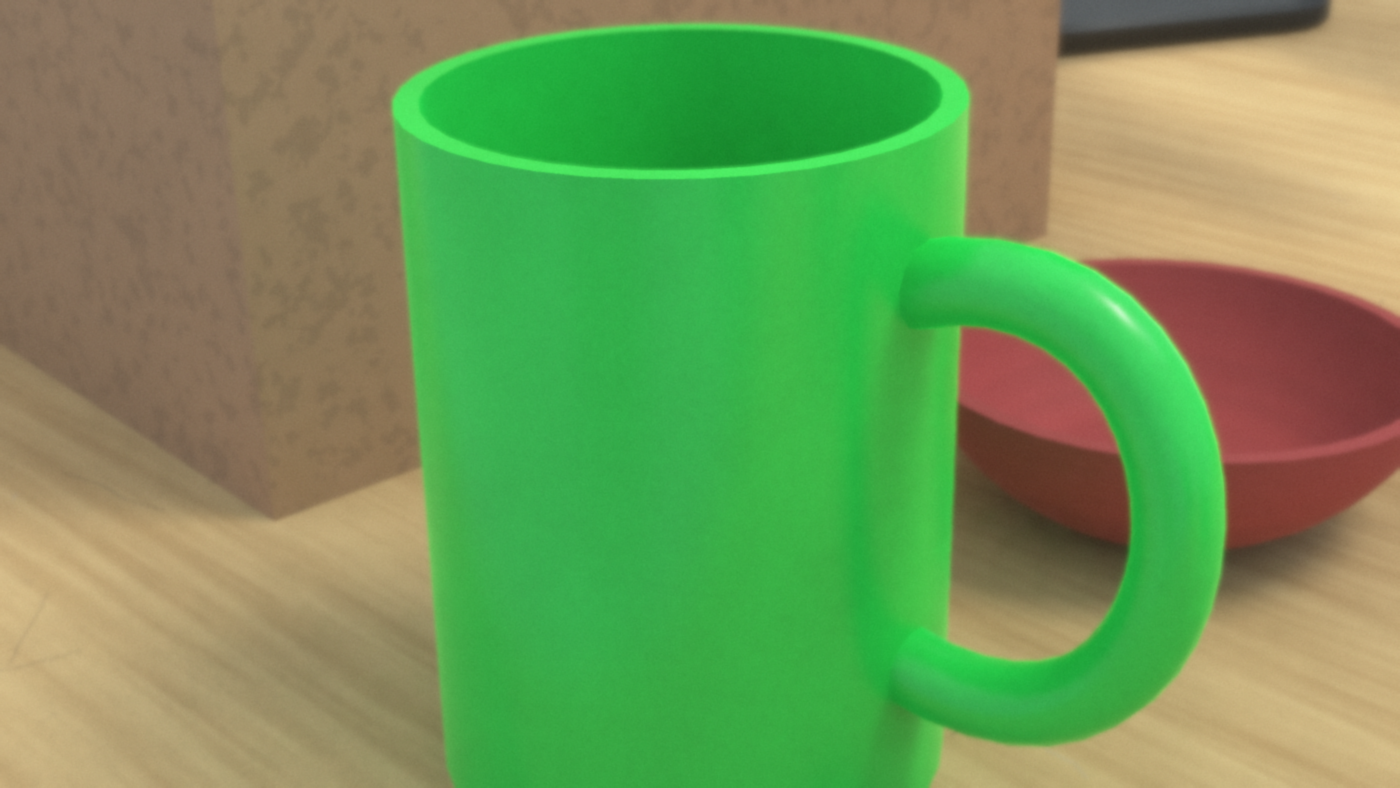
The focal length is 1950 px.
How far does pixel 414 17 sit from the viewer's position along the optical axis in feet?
1.019

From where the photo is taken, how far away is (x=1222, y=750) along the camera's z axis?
0.258 m

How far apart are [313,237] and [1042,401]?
0.420 feet

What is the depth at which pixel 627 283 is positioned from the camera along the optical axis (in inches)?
7.98

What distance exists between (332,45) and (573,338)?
115mm

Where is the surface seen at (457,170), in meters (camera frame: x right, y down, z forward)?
(-0.026, -0.024, 0.207)

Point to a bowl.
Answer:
(1250, 381)

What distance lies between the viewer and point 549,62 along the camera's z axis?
252mm

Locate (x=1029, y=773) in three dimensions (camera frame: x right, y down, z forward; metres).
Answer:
(0.043, 0.049, 0.254)

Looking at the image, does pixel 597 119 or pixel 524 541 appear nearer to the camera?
pixel 524 541

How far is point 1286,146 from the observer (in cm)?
50.2

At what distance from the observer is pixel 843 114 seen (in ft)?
0.827

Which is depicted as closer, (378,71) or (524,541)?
(524,541)

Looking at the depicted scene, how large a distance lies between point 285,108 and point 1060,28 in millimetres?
336

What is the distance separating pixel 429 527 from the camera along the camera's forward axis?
0.240 m

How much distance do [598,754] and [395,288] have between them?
0.119 metres

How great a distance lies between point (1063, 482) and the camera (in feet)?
0.945

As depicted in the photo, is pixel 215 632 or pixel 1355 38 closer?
pixel 215 632
